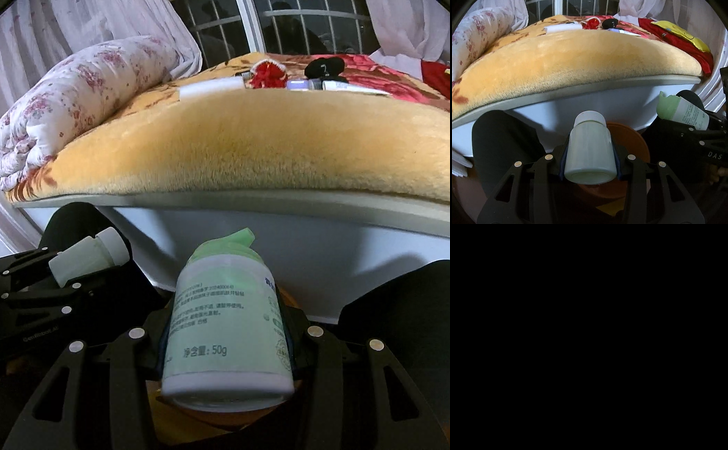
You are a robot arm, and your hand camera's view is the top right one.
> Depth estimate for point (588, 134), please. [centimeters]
8.7 centimeters
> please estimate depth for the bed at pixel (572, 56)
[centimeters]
12.7 centimeters
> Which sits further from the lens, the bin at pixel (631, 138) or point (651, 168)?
the bin at pixel (631, 138)
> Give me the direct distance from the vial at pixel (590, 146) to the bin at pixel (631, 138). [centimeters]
30.6 centimeters
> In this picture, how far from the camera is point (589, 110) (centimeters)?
26.6 centimeters
